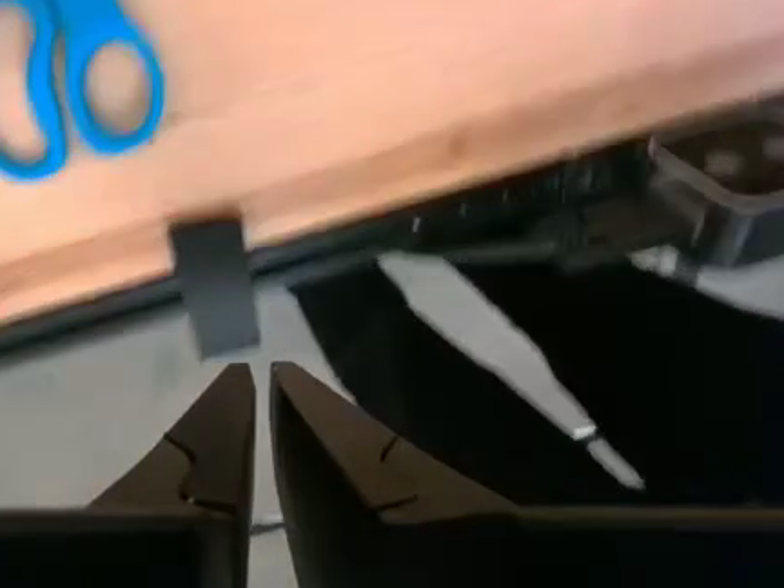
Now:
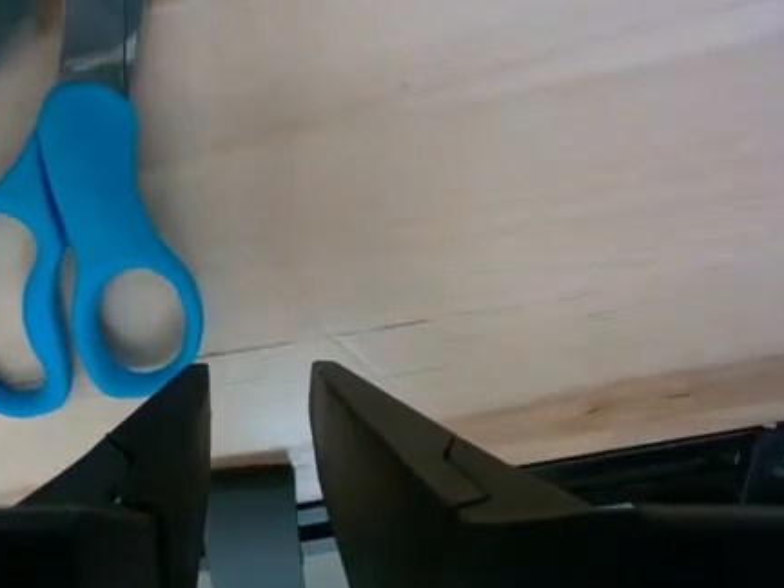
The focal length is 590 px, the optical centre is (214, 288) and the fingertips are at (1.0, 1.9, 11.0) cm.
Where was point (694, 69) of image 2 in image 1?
out of view
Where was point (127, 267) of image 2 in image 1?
[104, 42]
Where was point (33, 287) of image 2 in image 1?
[34, 66]
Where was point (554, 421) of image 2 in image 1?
[430, 157]
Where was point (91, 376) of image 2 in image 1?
[82, 142]
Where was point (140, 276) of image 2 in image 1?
[113, 50]
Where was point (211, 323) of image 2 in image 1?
[169, 90]
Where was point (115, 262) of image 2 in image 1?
[95, 37]
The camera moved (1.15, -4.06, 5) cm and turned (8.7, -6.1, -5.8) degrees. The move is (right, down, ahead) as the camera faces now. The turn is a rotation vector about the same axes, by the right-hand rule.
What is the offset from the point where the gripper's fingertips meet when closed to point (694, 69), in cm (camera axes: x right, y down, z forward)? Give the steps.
Match in image 1: out of view, so can't triangulate
Depth ≈ 11.0 cm
Right of the camera ≈ 9.1 cm
Down from the camera ≈ -4.1 cm
From the fingertips = (right, down, depth) - fingertips = (9.1, -4.1, 11.0) - (1.0, 1.9, 11.0) = (8.1, -6.0, 0.0) cm
Is that point where the fingertips would close? no
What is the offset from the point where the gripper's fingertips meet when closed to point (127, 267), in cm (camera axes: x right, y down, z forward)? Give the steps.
Match in image 1: (104, 42)
Lens distortion: small
With the camera's turn undone = (104, 42) rotated by (-8.7, 6.1, 5.8) degrees = (191, 138)
Parallax in y = 138 - 267 = -129 px
Pixels from centre = 138 - 288 = -150 px
Depth = (focal length · move down - pixels from centre · move ahead) / parallax = (590 · (-4.06) - (-150) · 5) / (-129) = (-2395.4 - (-750)) / (-129) = -1645.4 / (-129) = 12.8 cm
Right of the camera = (x - centre x) · depth / focal length = (127 - 214) · 12.8 / 590 = -1.9 cm
Down from the camera = (y - centre y) · depth / focal length = (267 - 288) · 12.8 / 590 = -0.5 cm
From the fingertips = (right, down, depth) - fingertips = (-1.9, -0.5, 12.8) - (1.0, 1.9, 11.0) = (-2.9, -2.4, 1.8) cm
Is that point where the fingertips would close? no
